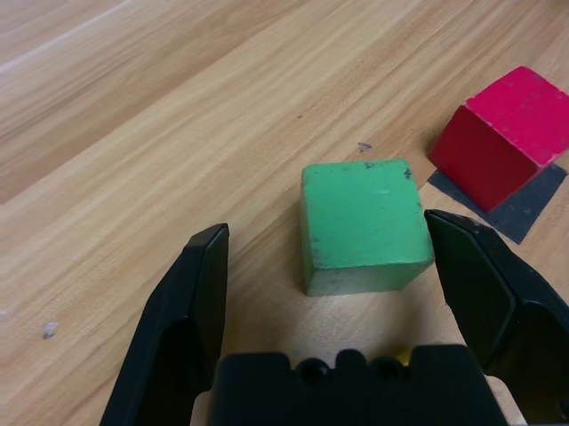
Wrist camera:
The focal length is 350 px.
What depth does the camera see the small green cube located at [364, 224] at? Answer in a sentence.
It's 0.117 metres away.

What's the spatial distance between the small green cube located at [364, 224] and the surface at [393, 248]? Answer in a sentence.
My estimate is 0.012 metres.

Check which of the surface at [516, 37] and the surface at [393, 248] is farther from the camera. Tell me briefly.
Looks like the surface at [516, 37].

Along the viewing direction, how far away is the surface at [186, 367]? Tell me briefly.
0.084 metres.

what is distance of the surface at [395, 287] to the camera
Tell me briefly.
Maybe 0.141 metres.

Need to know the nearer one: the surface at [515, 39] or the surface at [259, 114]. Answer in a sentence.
The surface at [259, 114] is nearer the lens.

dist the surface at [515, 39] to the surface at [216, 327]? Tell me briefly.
~0.250 metres

